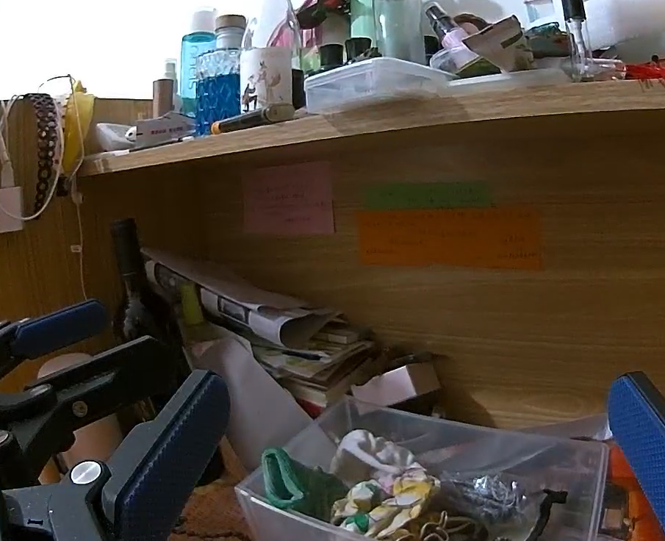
Taking depth into account, what's the distance between the green cloth roll near (290, 481) and pixel (526, 310)? Measure in cm. -> 28.7
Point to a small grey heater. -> not in the image
